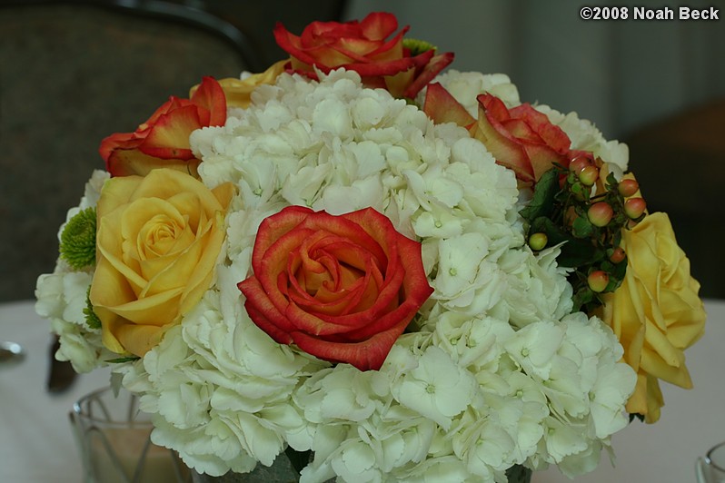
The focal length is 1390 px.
Give me the depth of the yellow rose at 655,312. Reply in plain English. That's 64.2 centimetres.
How far off is the yellow rose at 655,312 from the red berry cluster at 585,224? Reply in plain English. About 6.5 centimetres apart.
Work out how far the surface at 541,139 is from the camera's viewpoint. Reply in plain English. About 65.1 centimetres from the camera.
Please report the distance between the lens and the orange-red rose bloom at 334,284. Reply in plain English. Depth: 57.3 centimetres.
For this image, determine the depth of the red berry cluster at 585,224. Reply in plain English. Its depth is about 60.7 centimetres.
How far does the surface at 141,192 lie from the point of view of this shot? Reply in plain English. The camera is 63.2 centimetres from the surface at 141,192.
